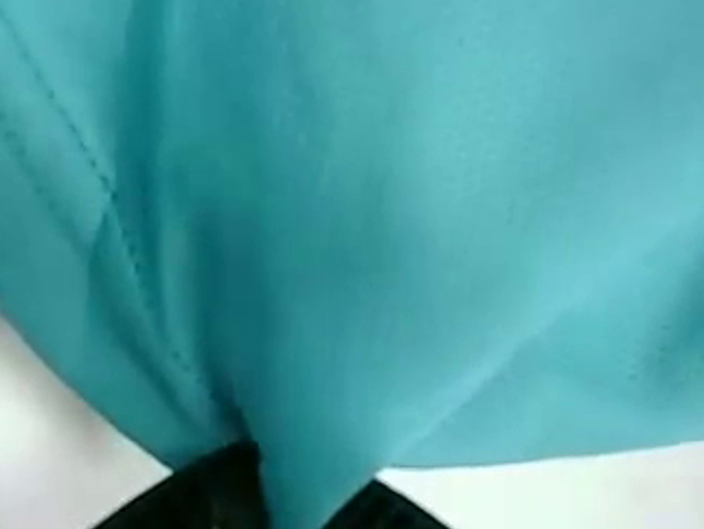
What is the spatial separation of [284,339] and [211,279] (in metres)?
0.01

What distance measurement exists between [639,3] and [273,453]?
7.1 centimetres

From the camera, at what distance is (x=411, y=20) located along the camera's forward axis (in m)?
0.12

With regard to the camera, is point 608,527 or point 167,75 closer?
point 167,75

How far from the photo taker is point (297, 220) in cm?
12.4

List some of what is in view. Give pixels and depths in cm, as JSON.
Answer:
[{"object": "teal shirt", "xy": [505, 139], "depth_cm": 12.6}]

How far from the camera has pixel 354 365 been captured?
0.413 feet

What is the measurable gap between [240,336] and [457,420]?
39 mm

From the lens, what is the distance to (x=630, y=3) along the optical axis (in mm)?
125

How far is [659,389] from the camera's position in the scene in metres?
0.15

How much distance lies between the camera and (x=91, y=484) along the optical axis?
153mm

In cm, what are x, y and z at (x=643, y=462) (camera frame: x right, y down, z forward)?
(4.7, 3.2, 16.2)

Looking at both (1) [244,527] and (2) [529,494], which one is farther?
(2) [529,494]

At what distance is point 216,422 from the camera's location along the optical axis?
0.14 meters

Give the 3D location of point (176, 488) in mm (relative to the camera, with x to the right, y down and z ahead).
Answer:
(-21, 27, 119)

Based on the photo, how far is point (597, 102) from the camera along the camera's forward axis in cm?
12.7
